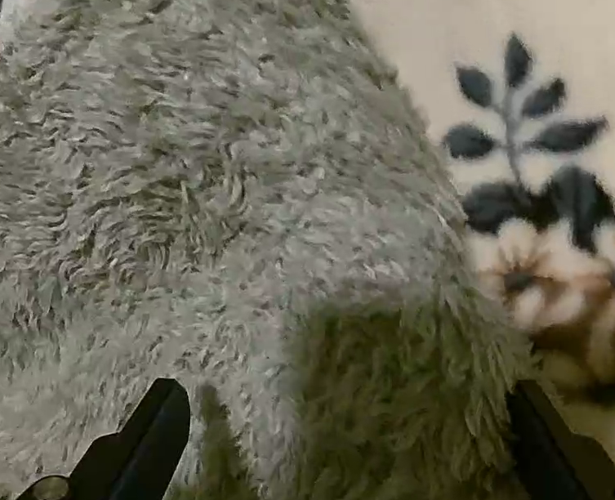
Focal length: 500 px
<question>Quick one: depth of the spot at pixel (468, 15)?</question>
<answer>5.9 inches</answer>
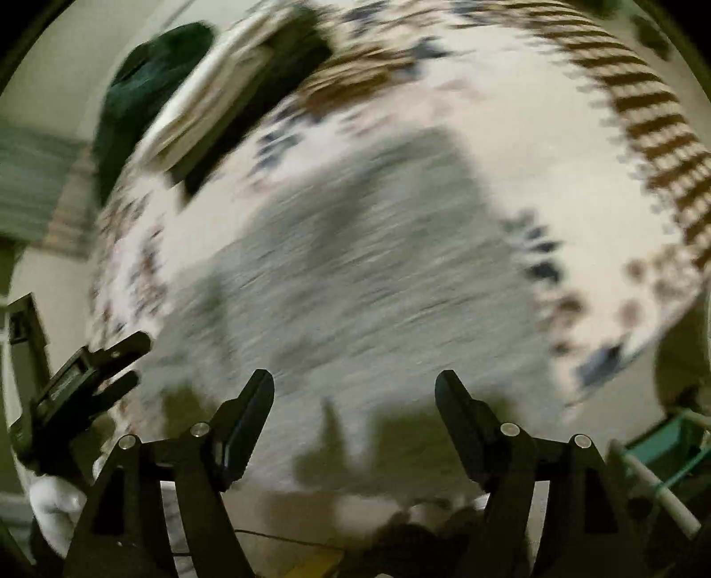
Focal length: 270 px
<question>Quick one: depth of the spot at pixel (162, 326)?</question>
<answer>17.1 inches</answer>
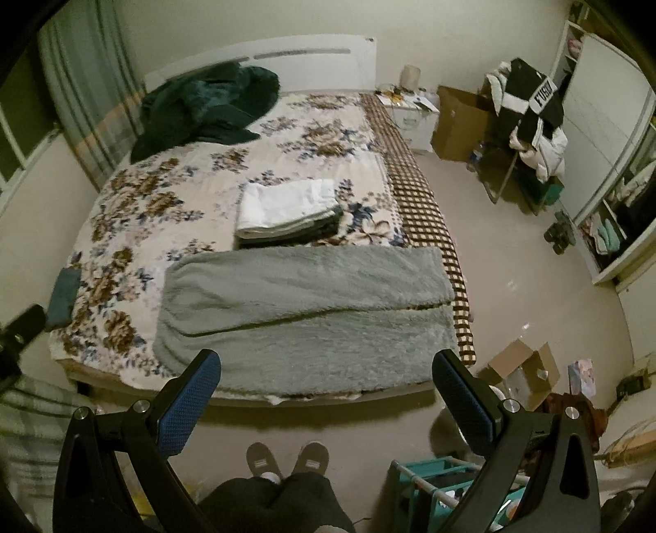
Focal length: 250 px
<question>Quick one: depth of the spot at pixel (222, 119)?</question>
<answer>54.0 inches</answer>
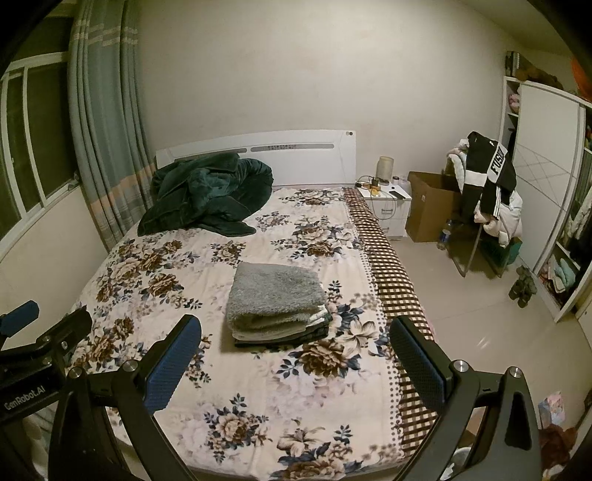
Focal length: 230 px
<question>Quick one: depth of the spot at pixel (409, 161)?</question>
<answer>92.2 inches</answer>
